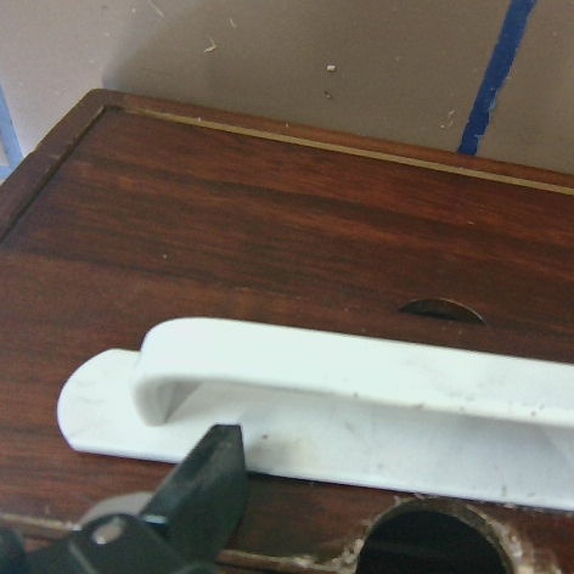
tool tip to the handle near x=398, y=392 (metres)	0.03
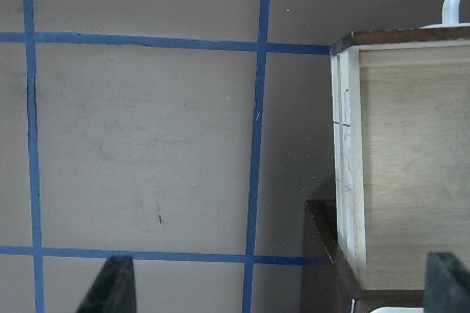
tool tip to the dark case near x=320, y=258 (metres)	0.30
